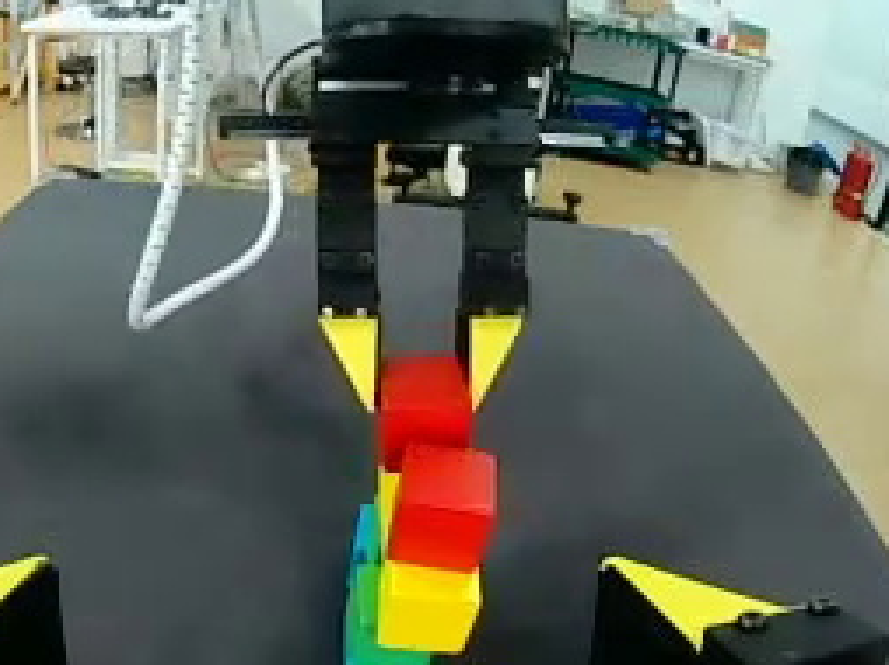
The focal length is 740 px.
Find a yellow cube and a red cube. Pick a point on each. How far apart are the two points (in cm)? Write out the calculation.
Yellow cube: pixel (428, 607), depth ≈ 22.5 cm
Red cube: pixel (446, 502), depth ≈ 22.1 cm
Gap in the image plane ≈ 3.8 cm
Depth gap = 22.5 - 22.1 = 0.4 cm
Distance = √(gap in the image plane² + depth gap²) = √(3.8² + 0.4²) = 3.8 cm
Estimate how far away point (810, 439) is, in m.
0.459
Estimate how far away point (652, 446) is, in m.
0.443
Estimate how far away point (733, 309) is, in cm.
243.2
